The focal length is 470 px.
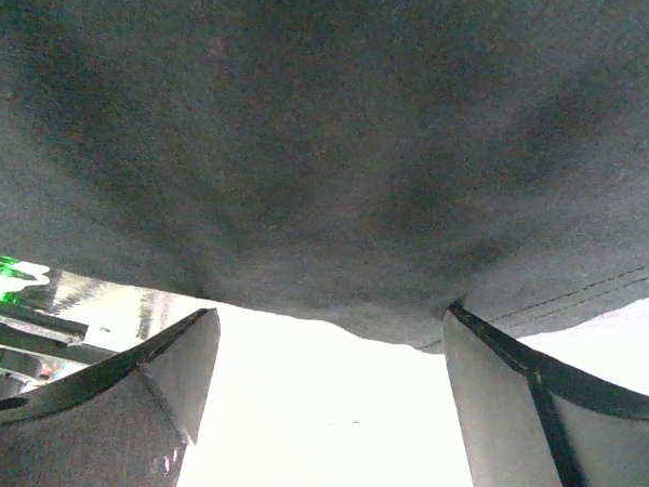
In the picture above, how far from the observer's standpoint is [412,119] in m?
0.071

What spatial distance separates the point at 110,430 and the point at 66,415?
0.045ft

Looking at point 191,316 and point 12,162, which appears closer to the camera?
point 12,162

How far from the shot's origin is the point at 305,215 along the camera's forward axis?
0.323 ft

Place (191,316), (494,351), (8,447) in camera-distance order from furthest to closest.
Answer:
(191,316)
(494,351)
(8,447)

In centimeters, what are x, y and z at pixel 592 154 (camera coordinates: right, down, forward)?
(4.4, -1.5, 7.6)

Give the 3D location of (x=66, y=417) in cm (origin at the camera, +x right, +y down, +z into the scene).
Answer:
(-3.6, 2.4, 6.5)

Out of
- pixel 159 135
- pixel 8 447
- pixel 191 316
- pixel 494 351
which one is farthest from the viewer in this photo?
pixel 191 316

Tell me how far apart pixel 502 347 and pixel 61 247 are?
0.108m

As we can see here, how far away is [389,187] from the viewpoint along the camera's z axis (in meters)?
0.087

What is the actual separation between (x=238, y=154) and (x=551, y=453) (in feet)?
0.231

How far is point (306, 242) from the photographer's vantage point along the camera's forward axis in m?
0.110

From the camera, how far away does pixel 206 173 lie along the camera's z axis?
8.7 centimetres

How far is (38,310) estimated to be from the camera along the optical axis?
0.174 meters

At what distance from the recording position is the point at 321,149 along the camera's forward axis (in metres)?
0.079

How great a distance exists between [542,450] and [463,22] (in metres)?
0.066

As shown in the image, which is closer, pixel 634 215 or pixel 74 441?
pixel 74 441

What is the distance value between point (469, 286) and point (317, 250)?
0.152ft

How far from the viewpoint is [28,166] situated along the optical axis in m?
0.088

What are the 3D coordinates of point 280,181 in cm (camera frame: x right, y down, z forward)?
(-0.8, -1.1, 8.7)

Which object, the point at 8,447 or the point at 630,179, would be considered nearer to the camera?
the point at 8,447

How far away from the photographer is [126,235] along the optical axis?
110 mm

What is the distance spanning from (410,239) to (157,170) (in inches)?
2.17
